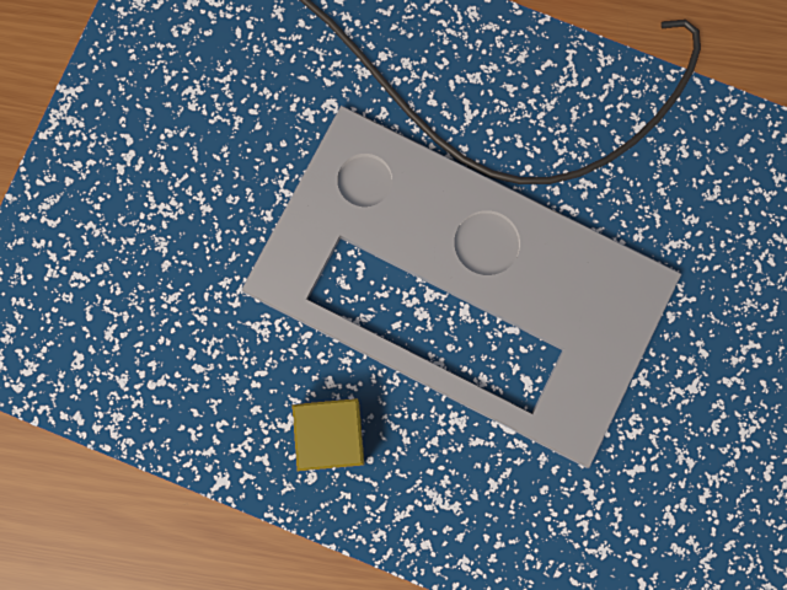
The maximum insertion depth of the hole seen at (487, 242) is 0.5 centimetres.
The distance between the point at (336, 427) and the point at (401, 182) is 13.5 centimetres.
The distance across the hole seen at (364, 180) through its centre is 2.9 centimetres.
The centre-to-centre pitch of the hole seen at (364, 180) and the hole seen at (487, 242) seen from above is 7.2 centimetres.
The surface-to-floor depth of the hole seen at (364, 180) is 0.6 centimetres.
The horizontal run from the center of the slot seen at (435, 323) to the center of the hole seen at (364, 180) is 8.5 centimetres.
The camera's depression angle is 81 deg.
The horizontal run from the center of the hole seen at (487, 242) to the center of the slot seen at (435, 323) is 5.1 centimetres.
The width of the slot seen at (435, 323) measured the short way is 3.8 centimetres.
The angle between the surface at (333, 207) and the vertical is 90 deg.
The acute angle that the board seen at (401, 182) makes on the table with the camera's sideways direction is 27 deg.
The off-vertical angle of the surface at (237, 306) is 90 deg.
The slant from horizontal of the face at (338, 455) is 0 deg.
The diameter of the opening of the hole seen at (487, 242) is 3.5 centimetres.
